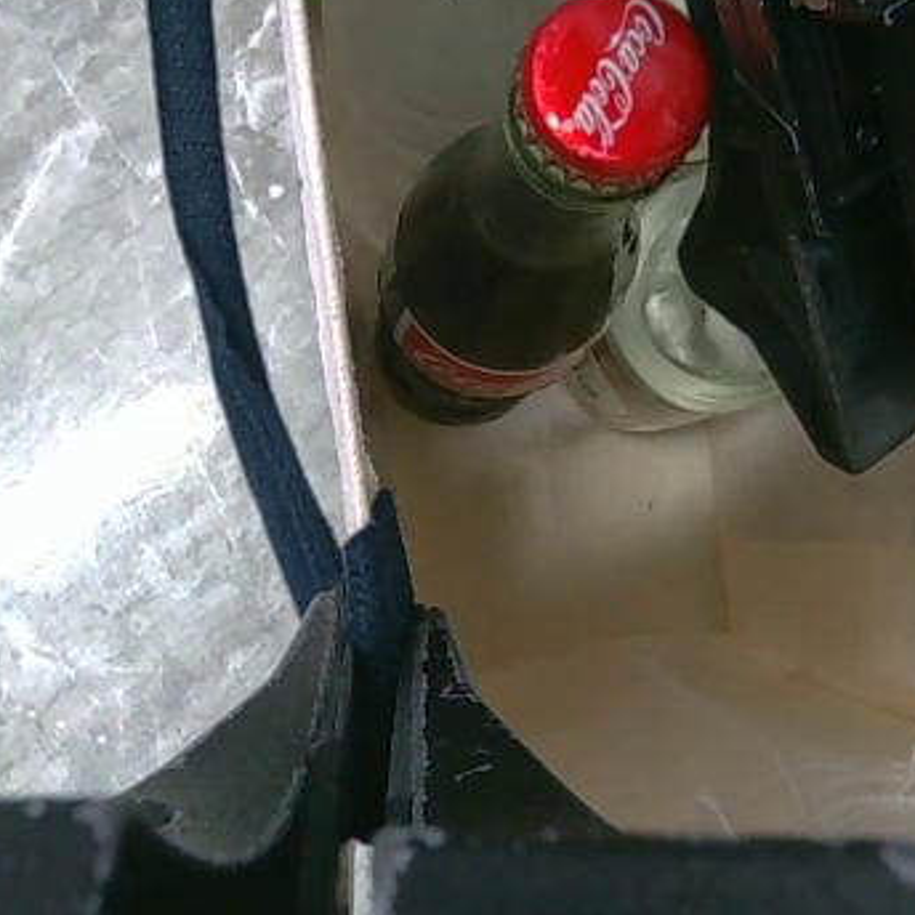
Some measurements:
I'm about to grab the red cap at pixel x=613, y=83. How wide is it in centimeters? Return JSON. Answer: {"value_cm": 2.7}
Which is nearer to us in this shot, the red cap at pixel x=613, y=83 or the red-capped cola bottle at pixel x=506, y=267? Return JSON. Answer: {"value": "red cap"}
Give an estimate of the distance between the red cap at pixel x=613, y=83 and the red-capped cola bottle at pixel x=506, y=267. Report lengths in centimeters. Return JSON. Answer: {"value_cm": 5.9}
